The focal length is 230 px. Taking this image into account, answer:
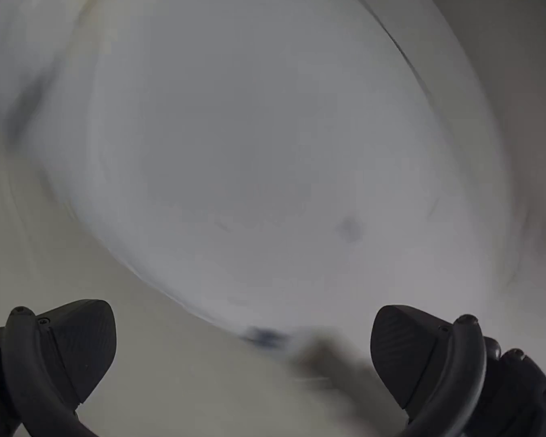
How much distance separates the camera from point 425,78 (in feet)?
5.260

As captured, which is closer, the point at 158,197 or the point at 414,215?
the point at 158,197

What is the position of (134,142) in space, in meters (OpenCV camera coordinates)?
(-0.686, -0.371, 0.950)

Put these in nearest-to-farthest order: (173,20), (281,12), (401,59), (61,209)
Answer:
(61,209) → (173,20) → (281,12) → (401,59)

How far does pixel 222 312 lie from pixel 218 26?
1.662 meters

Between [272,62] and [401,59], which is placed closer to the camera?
[272,62]

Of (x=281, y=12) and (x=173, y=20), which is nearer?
(x=173, y=20)

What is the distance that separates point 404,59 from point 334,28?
763 millimetres

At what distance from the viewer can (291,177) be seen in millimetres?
1267

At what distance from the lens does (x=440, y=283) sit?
1.928m

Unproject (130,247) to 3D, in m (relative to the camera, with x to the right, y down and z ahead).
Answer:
(-0.713, 0.162, 1.002)

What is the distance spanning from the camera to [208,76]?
1.025m

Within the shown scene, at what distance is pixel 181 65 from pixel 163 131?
0.388 m

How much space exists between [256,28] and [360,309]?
2.026m

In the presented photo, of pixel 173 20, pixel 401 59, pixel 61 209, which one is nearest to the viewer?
pixel 61 209

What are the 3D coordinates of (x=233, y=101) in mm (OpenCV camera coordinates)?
(-199, -620, 1097)

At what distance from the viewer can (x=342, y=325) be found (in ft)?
4.950

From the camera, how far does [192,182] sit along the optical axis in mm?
1083

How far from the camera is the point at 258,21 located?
1059 mm

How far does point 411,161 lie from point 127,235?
2034mm

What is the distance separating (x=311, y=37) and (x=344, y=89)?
1.391ft

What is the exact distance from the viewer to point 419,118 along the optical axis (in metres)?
1.641

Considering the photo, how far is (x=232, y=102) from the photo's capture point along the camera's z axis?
109.5 cm
